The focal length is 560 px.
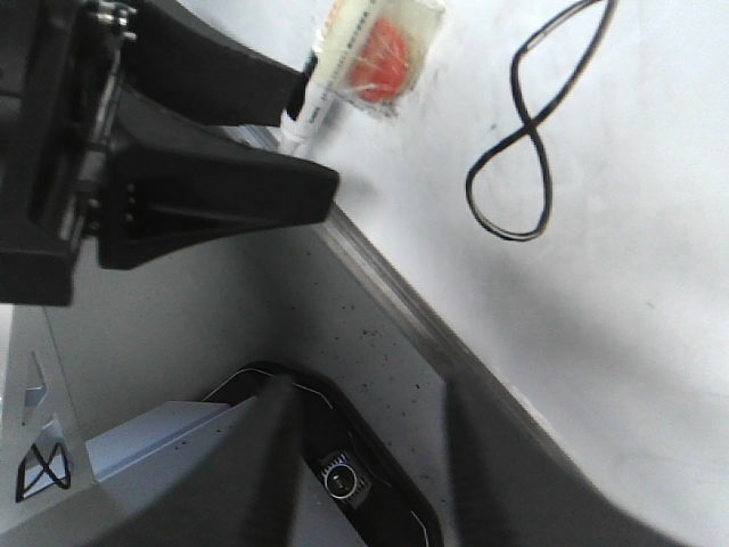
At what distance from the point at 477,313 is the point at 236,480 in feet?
0.479

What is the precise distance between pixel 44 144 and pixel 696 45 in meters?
0.166

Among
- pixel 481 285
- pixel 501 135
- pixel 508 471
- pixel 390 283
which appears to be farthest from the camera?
pixel 390 283

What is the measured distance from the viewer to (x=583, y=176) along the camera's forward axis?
0.175 metres

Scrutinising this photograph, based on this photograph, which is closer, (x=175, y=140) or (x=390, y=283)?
(x=175, y=140)

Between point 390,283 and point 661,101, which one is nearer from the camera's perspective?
point 661,101

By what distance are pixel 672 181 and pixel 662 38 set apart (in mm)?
39

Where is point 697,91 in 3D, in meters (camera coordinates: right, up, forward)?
(0.086, 0.045, 0.148)

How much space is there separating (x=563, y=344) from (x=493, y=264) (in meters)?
0.037

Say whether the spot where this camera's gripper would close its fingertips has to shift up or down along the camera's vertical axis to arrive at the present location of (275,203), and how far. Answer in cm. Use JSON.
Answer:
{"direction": "up", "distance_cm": 5.1}

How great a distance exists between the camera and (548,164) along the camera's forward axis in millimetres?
181

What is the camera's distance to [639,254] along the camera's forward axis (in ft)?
0.563

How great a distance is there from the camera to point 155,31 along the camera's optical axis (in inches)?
7.96

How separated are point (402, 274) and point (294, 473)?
0.123 meters

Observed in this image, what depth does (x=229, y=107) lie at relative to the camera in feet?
0.731

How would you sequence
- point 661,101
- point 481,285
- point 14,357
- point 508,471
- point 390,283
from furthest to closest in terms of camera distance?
point 14,357
point 390,283
point 481,285
point 661,101
point 508,471

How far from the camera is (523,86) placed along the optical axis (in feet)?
0.583

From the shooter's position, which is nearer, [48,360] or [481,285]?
[481,285]

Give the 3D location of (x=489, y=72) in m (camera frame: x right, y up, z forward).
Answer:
(0.039, 0.062, 0.184)

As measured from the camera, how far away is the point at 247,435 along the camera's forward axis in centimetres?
10.0

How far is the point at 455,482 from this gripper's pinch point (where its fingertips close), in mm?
26

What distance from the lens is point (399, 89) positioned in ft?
0.673

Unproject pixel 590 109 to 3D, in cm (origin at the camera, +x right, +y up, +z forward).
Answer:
(6.6, 4.5, 16.7)

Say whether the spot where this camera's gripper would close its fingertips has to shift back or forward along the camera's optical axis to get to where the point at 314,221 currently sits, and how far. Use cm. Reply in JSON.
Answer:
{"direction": "forward", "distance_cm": 7.6}

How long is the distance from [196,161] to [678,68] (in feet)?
0.440

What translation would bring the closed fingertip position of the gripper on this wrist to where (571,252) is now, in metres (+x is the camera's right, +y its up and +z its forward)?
(0.066, 0.035, 0.068)

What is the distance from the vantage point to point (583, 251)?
0.183 m
